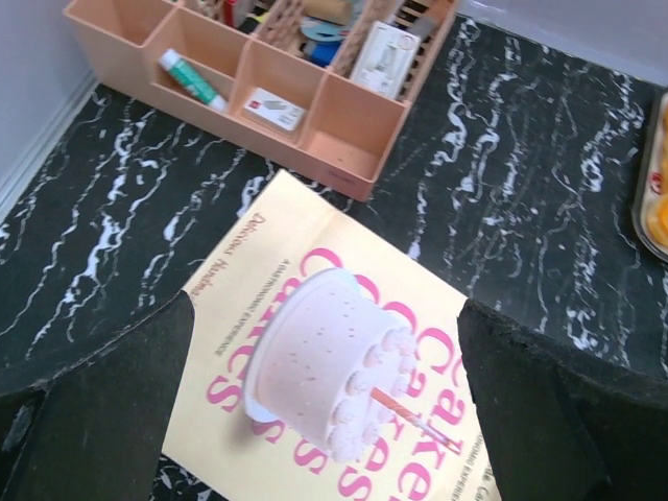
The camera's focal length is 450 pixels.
Q1. distance the spot at pixel (267, 60) and the spot at pixel (172, 312)
[mm]
A1. 364

Q2. What's the distance to the spot at pixel (237, 90) from the camera position in mm?
A2. 443

Q3. What distance separates the spot at pixel (342, 100) from the camera in mm?
A3. 443

Q4. Judge whether the spot at pixel (103, 171) lies more than 950 mm away from the camera.
A4. no

Q5. The spot at pixel (267, 60) is less than 1000 mm from camera, true?
A5. yes

